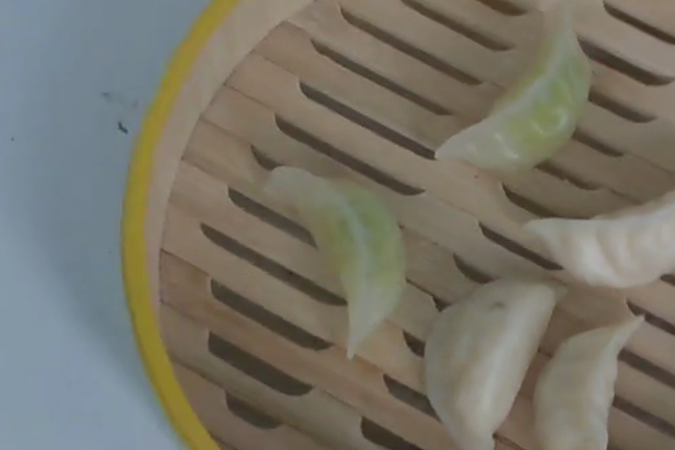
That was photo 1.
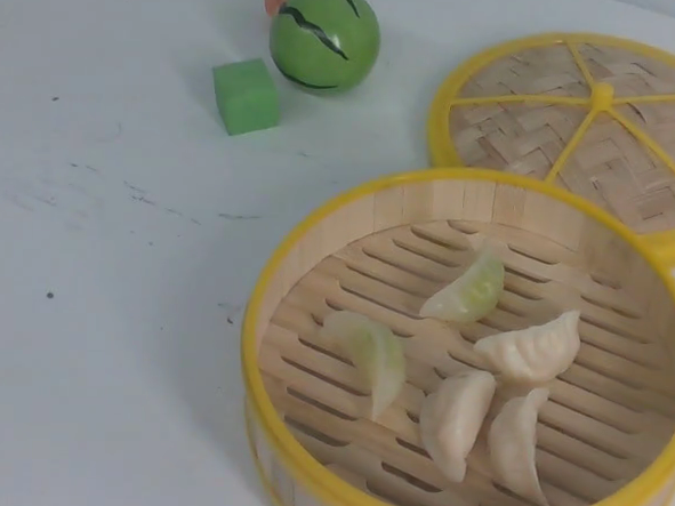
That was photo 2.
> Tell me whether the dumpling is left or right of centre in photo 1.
Right
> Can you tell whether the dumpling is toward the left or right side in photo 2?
Right
